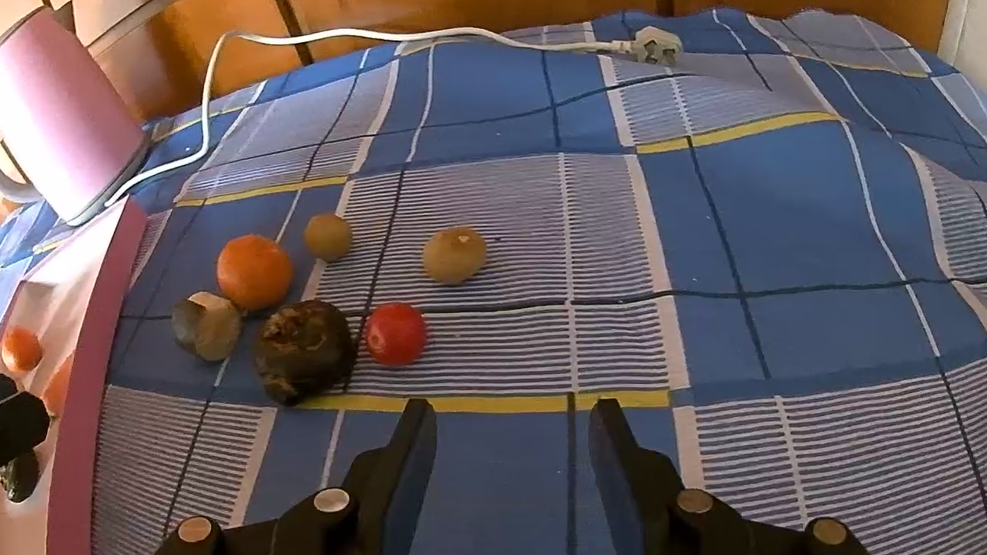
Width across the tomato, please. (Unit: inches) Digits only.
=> 1.0
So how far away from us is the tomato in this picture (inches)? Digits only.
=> 7.1
